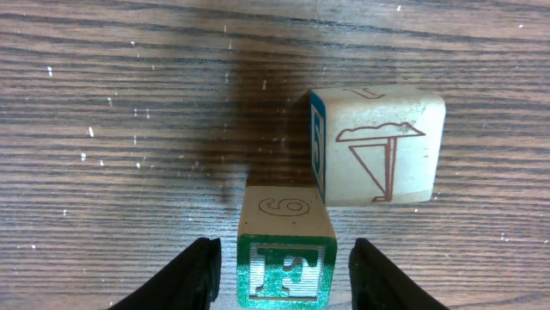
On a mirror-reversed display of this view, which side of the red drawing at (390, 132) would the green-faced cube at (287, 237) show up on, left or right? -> Right
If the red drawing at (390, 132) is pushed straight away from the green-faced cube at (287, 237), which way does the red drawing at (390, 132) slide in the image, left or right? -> Right
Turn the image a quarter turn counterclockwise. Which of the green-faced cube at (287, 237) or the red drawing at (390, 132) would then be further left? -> The red drawing
